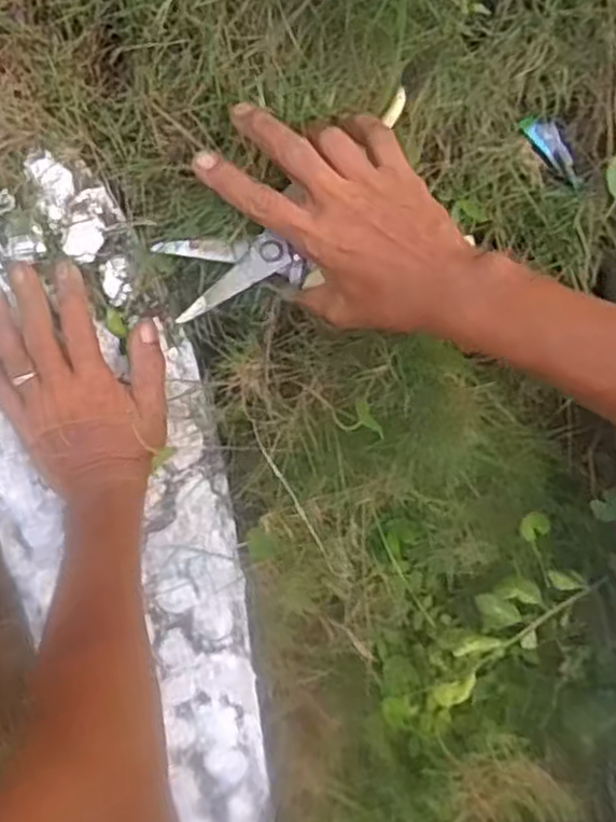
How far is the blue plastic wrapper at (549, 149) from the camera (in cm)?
51.6
